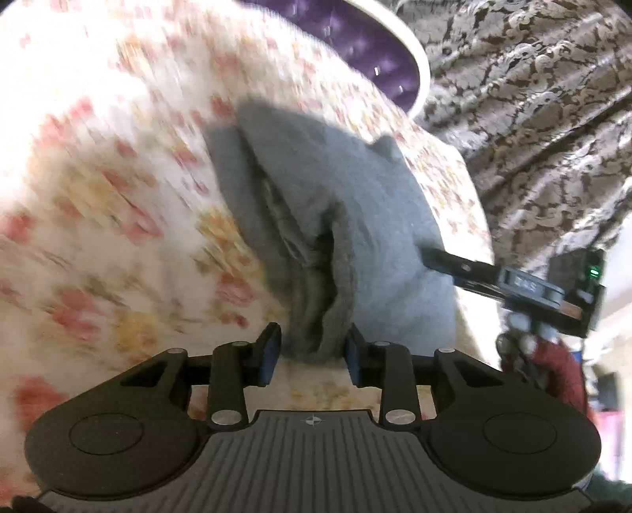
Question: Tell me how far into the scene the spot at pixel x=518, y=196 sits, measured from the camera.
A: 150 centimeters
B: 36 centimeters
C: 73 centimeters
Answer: C: 73 centimeters

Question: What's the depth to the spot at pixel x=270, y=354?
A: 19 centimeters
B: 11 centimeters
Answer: B: 11 centimeters

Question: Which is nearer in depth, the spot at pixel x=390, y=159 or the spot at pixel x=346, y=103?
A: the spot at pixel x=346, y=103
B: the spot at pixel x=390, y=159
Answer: B: the spot at pixel x=390, y=159

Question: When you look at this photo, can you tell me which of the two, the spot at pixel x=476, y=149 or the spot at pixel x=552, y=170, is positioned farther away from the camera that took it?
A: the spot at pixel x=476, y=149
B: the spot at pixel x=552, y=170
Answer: A: the spot at pixel x=476, y=149

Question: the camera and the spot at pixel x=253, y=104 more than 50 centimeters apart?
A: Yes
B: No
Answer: B: No

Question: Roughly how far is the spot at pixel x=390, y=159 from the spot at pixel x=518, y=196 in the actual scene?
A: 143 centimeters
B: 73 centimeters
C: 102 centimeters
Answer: B: 73 centimeters

